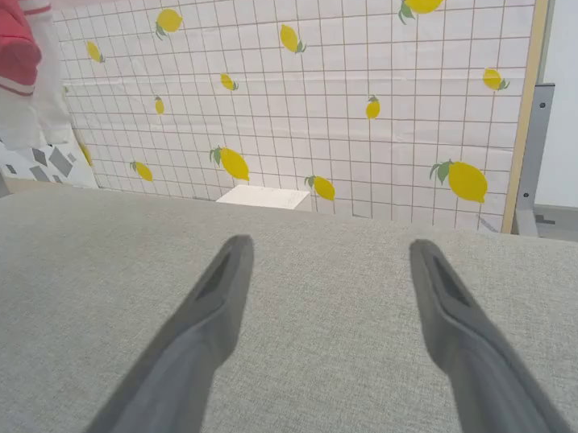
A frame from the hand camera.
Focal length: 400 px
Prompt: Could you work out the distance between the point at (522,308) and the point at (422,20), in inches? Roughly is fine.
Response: 25 in

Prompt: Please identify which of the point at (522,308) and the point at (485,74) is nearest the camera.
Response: The point at (522,308)

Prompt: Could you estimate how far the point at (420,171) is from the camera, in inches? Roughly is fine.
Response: 33 in

